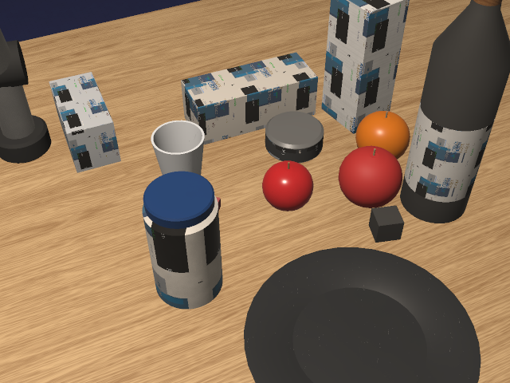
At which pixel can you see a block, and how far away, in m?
(386,223), 0.799 m

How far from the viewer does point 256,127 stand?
3.203 ft

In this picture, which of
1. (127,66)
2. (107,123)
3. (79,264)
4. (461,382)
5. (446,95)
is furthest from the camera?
(127,66)

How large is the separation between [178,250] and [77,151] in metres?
0.300

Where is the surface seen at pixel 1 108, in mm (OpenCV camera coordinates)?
(-345, -113, 876)

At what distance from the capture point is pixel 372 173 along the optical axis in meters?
0.811

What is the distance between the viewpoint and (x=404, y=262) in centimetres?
77.9

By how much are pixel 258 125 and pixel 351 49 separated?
0.593 feet

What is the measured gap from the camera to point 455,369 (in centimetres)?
68.0

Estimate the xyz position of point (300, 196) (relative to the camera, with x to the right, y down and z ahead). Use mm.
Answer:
(58, 7, 823)

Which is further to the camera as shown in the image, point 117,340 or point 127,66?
point 127,66

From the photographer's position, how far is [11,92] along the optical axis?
0.865 metres

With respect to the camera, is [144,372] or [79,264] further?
[79,264]

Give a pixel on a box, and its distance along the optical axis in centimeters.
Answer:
(85, 121), 88.2 centimeters

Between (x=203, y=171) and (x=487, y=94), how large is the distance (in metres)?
0.398

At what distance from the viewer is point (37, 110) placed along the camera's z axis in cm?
101.9

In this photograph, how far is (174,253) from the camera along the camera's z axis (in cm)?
67.2

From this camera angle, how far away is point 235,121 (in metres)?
0.952

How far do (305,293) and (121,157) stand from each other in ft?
1.166
